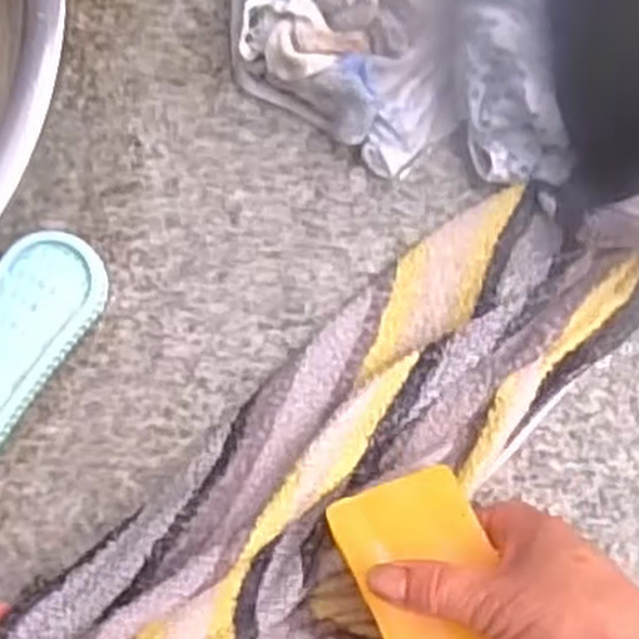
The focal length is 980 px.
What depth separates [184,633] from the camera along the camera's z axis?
0.412m

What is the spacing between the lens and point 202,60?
532mm

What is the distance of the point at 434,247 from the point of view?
50.4cm

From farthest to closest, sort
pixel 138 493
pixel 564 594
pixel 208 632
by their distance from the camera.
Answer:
pixel 138 493 > pixel 208 632 > pixel 564 594

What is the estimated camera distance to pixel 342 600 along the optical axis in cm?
46.2

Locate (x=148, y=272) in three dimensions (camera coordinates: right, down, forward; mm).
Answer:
(-89, -24, 506)

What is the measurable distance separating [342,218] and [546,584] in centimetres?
22.2

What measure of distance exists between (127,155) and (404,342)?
0.176m

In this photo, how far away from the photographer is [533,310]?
0.487m

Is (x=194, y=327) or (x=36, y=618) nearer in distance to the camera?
(x=36, y=618)

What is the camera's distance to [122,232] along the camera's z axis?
1.672 ft

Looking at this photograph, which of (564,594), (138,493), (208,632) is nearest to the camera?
(564,594)

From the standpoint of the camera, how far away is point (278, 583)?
1.468 feet

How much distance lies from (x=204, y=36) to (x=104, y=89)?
61 mm

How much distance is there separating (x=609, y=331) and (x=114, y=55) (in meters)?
0.299

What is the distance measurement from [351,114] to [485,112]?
67 mm

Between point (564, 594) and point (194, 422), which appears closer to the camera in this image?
point (564, 594)

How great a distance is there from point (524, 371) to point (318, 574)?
14.0cm

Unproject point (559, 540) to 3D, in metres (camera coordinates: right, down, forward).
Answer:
(0.098, 0.090, 0.399)

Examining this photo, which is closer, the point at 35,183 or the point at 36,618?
the point at 36,618

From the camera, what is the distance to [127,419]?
0.490 metres

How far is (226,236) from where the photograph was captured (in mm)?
511

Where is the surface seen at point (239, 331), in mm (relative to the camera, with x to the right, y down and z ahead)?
(-41, 6, 501)
